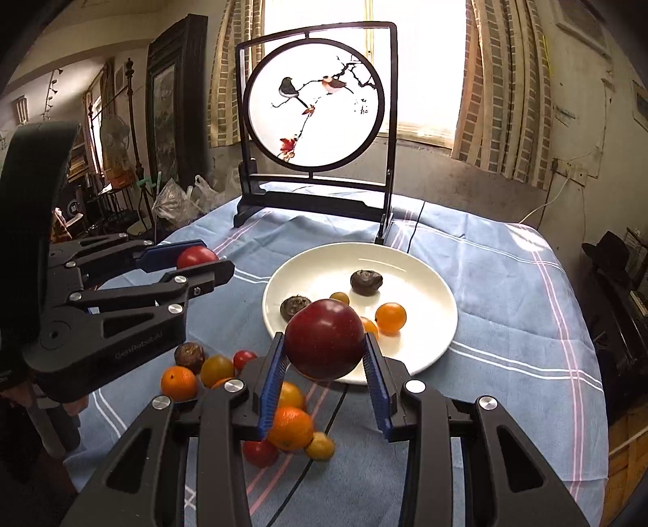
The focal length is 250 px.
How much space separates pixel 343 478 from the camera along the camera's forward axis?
168 mm

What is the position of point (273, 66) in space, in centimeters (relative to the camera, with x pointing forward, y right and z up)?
(37.2, -10.8, 43.3)

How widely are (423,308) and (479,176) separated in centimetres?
92.7

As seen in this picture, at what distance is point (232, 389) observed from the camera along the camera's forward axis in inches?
2.81

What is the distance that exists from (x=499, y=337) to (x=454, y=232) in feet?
1.034

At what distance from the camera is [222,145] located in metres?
1.067

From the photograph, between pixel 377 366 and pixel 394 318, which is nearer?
pixel 377 366

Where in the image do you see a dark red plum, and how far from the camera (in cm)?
(324,345), 10.4 cm

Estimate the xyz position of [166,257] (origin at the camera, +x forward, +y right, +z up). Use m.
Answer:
(0.151, -0.113, 0.014)

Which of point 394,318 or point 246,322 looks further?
point 246,322

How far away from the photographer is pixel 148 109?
1201mm

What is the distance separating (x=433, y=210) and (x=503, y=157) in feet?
1.533

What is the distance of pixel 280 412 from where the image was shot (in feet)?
0.606

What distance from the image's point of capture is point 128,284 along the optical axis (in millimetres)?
378

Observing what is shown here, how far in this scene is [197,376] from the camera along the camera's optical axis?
0.827 feet

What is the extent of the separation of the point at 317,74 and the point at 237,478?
1.804 feet

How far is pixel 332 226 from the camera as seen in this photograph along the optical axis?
549 mm

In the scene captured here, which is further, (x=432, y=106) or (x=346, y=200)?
(x=432, y=106)
